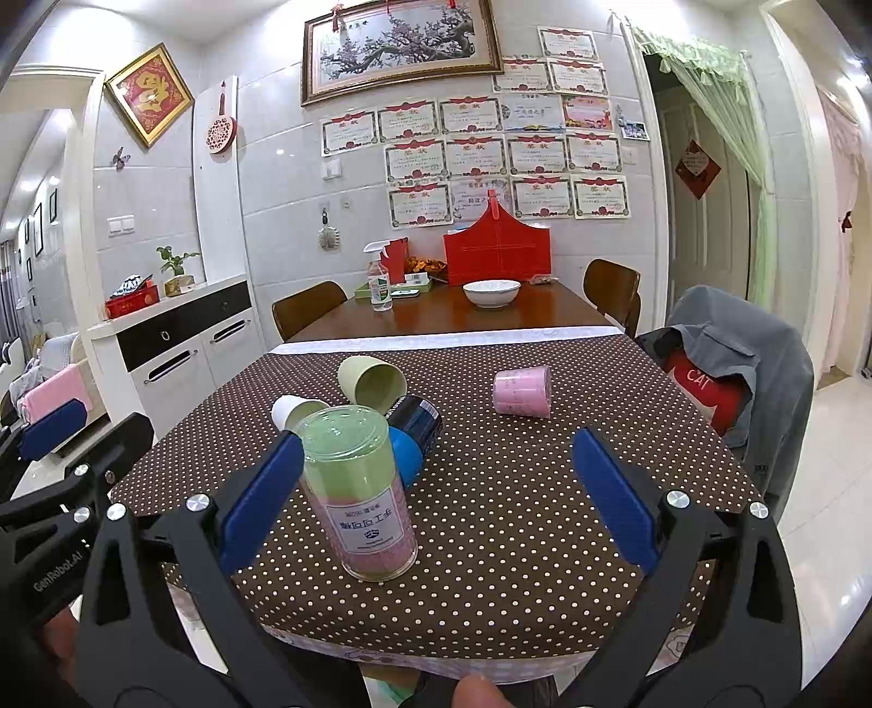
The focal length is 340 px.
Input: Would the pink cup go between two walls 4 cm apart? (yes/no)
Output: no
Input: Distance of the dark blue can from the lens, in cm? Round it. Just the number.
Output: 33
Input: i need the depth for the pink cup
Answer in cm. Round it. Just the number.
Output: 39
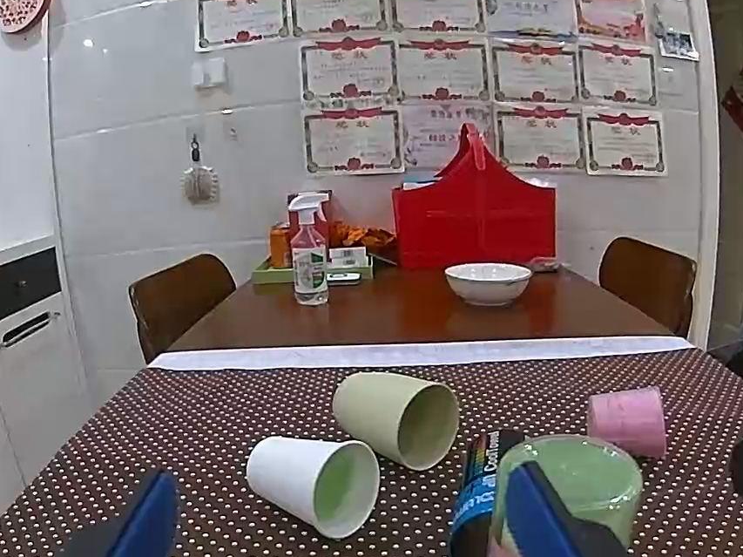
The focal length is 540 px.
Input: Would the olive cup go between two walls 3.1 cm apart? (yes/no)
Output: no
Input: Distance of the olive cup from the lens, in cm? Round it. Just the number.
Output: 43
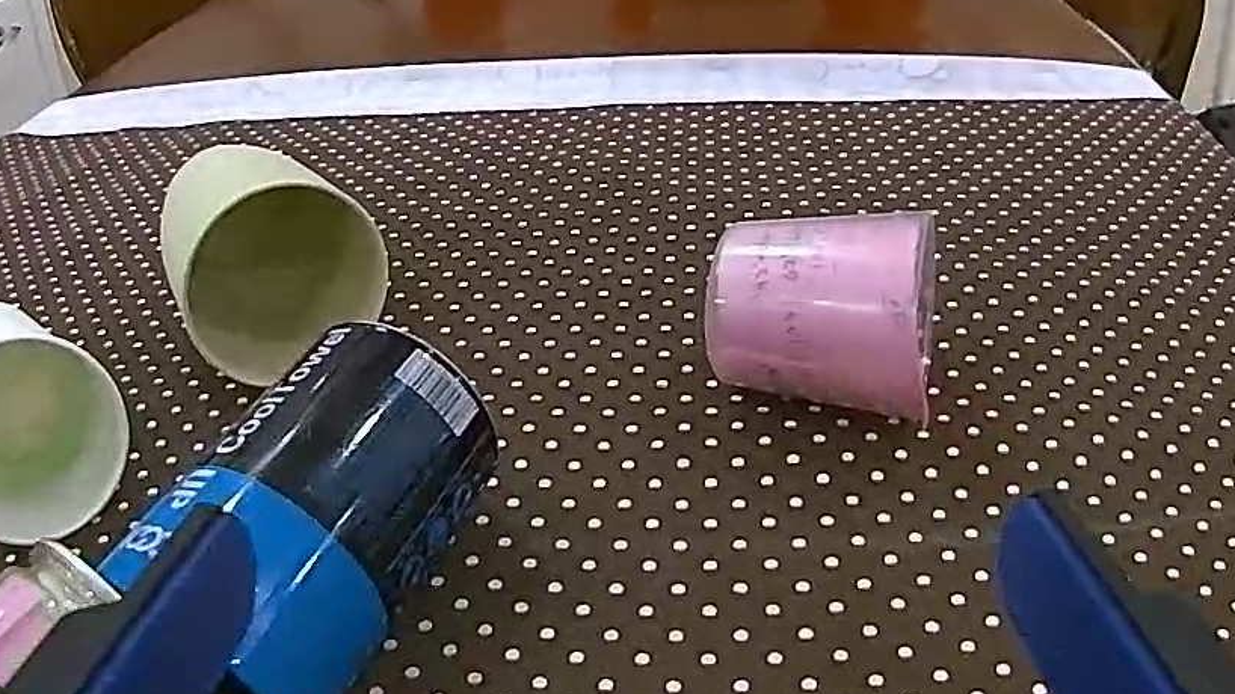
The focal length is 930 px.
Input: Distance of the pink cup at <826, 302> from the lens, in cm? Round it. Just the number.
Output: 27
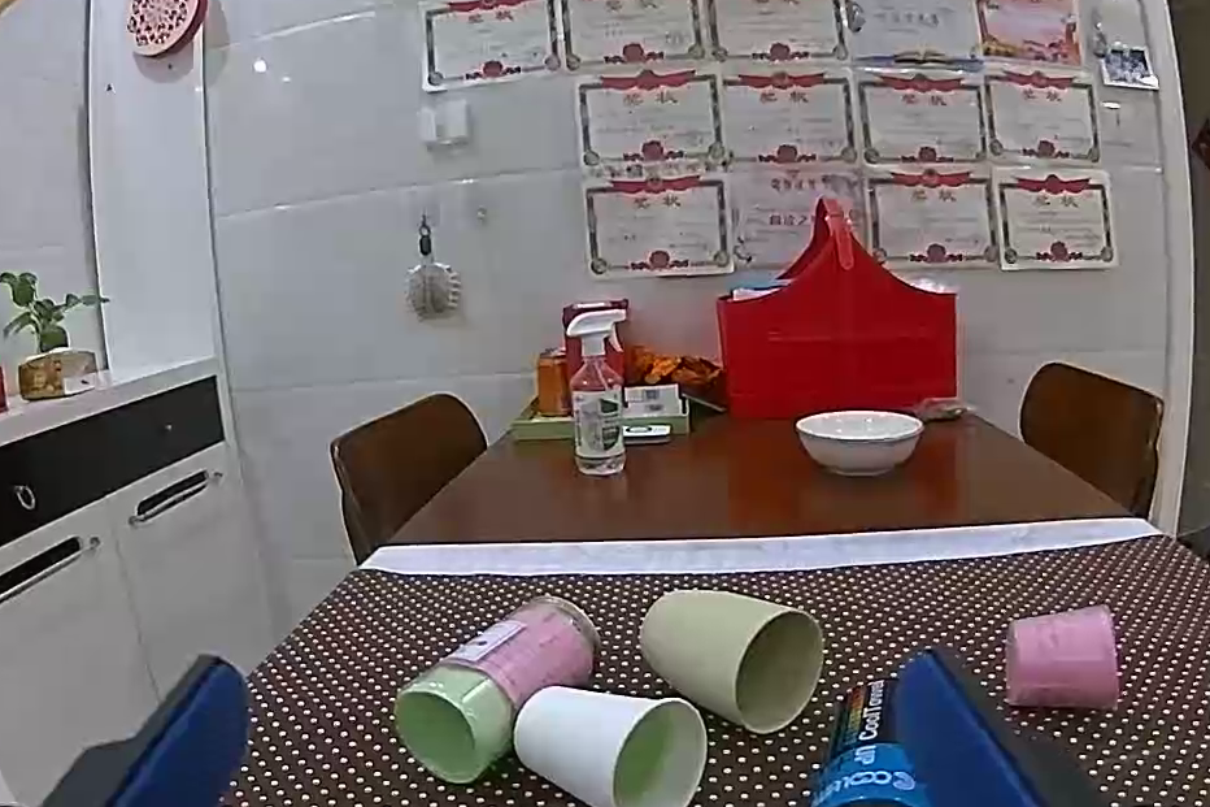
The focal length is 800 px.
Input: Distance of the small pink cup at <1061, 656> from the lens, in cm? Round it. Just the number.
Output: 40
